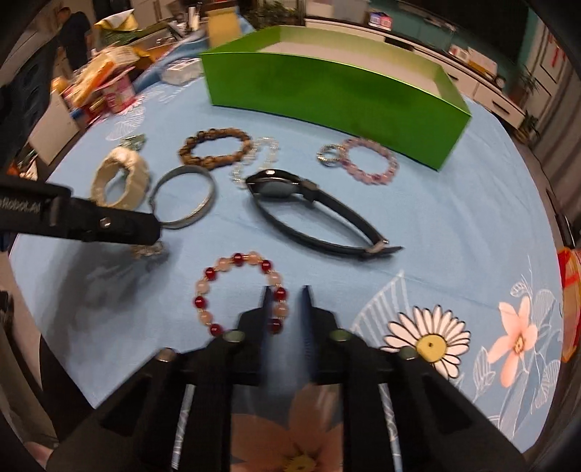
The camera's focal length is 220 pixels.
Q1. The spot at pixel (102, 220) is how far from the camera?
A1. 8.0 centimetres.

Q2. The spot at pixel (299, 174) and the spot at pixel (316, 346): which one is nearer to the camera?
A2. The spot at pixel (316, 346).

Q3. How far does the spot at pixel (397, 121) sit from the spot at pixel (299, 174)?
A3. 10.4 centimetres.

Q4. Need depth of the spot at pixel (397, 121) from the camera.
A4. 16.2 centimetres.

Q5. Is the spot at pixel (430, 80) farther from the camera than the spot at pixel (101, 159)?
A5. Yes.

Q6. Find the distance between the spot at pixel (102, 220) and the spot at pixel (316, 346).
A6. 11.2 centimetres.

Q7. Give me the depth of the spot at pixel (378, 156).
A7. 18.7 centimetres.

